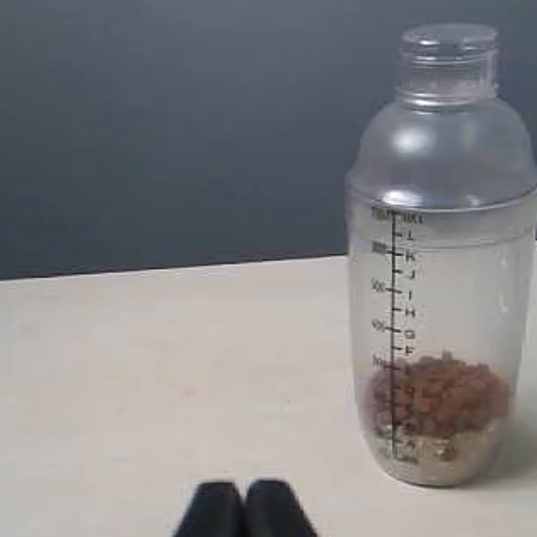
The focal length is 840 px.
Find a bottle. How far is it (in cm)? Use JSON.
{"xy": [440, 258], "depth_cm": 37.4}
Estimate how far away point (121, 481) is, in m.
0.462
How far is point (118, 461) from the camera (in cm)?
47.9
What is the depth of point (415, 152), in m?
0.363
